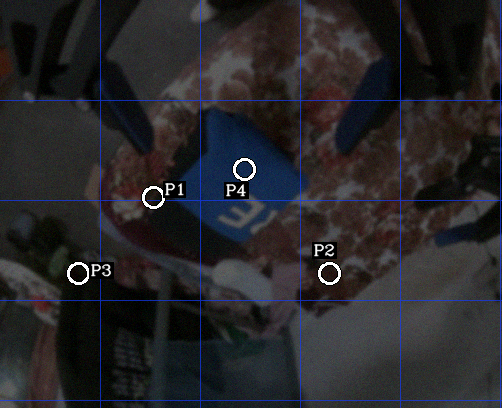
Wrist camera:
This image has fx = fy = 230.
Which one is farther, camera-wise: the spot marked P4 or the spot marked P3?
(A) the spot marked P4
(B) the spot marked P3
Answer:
B
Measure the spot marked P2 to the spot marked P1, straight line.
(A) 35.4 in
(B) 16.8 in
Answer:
A
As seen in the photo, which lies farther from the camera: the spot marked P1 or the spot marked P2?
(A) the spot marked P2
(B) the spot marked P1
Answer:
A
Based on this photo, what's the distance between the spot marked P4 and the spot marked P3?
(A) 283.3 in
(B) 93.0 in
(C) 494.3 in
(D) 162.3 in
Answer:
B
